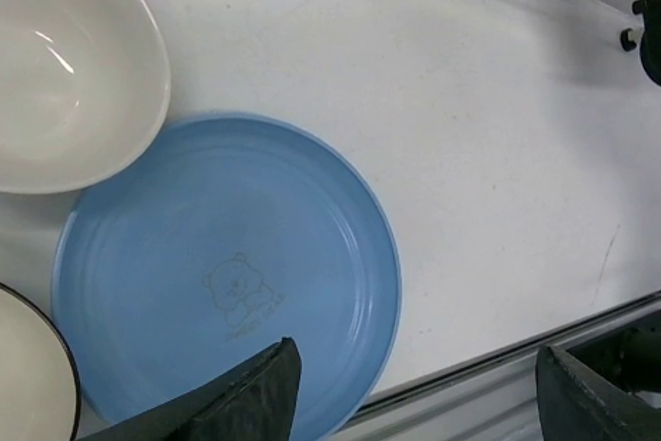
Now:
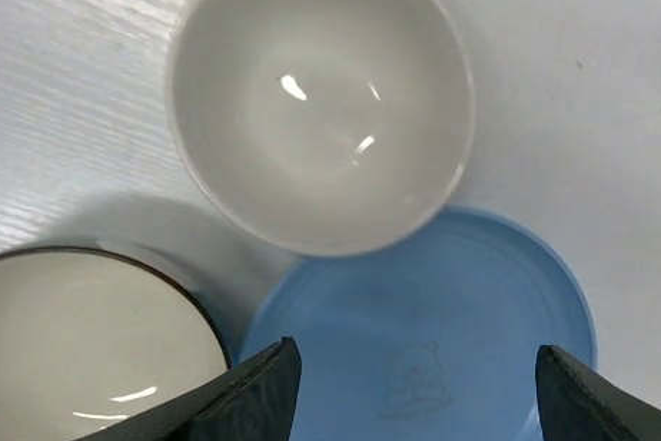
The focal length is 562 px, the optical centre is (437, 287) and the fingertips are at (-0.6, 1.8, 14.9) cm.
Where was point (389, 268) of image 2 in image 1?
[158, 197]
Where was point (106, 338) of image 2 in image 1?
out of view
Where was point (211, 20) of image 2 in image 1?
out of view
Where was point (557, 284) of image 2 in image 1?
[324, 163]
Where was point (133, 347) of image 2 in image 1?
out of view
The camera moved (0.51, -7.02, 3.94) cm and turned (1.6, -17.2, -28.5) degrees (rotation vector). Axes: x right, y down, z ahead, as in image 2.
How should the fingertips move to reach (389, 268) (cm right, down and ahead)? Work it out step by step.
In image 1: (158, 197)
Lens distortion: small
Corrected for the turn = (158, 197) rotated by (-1.6, 17.2, 28.5) degrees = (405, 147)
Parallax in y = 147 - 268 = -121 px
Pixels from centre = 147 - 287 = -140 px
Depth = (focal length * move down - pixels from centre * move ahead) / parallax = (562 * (-7.02) - (-140) * 3.94) / (-121) = (-3945.24 - (-551.6)) / (-121) = -3393.64 / (-121) = 28.0 cm
Right of the camera = (x - centre x) * depth / focal length = (389 - 437) * 28.0 / 562 = -2.4 cm
Down from the camera = (y - centre y) * depth / focal length = (268 - 287) * 28.0 / 562 = -0.9 cm
Offset = (right, down, depth) - fingertips = (-2.4, -0.9, 28.0) - (-0.6, 1.8, 14.9) = (-1.8, -2.7, 13.1) cm
Between the fingers? no
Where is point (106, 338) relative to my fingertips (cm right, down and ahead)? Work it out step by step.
In image 1: out of view, so can't triangulate
Depth: about 25.3 cm
Right of the camera: about -15.1 cm
Down from the camera: about 2.3 cm
Offset = (right, down, depth) - fingertips = (-15.1, 2.3, 25.3) - (-0.6, 1.8, 14.9) = (-14.5, 0.5, 10.4) cm
Between the fingers? no
